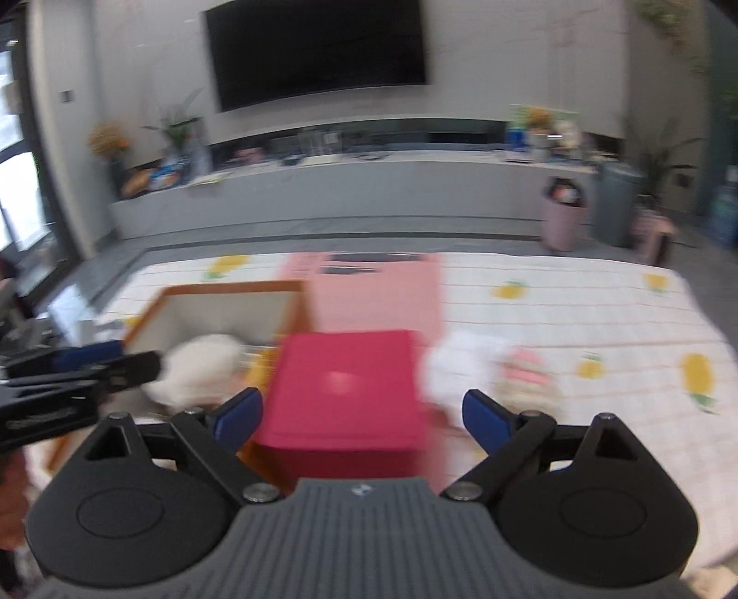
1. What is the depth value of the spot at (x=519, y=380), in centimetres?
Somewhere near 32.0 cm.
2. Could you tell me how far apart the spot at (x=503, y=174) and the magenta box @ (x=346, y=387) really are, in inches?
65.1 in
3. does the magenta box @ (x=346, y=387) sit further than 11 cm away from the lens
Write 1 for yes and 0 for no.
1
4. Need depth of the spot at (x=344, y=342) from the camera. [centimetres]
Its depth is about 30.5 cm.
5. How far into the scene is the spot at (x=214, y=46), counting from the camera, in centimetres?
Depth: 141.0 cm.
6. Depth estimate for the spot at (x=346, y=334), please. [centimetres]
Approximately 31.2 cm.
